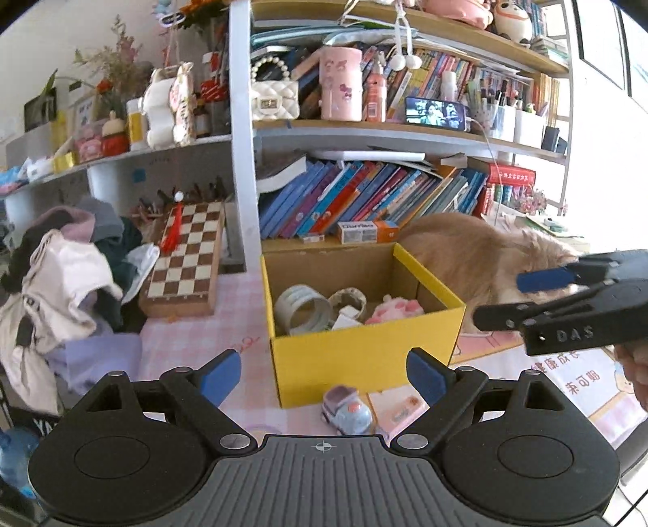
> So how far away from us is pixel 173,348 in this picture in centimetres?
about 44.0 centimeters
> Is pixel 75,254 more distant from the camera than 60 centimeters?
no
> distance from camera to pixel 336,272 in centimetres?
about 51.4 centimeters
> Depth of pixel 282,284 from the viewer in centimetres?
about 50.1 centimeters
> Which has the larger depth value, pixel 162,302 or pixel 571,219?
pixel 571,219
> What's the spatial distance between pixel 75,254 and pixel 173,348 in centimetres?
about 24.4 centimeters
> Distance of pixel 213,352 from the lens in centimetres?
about 44.1 centimeters
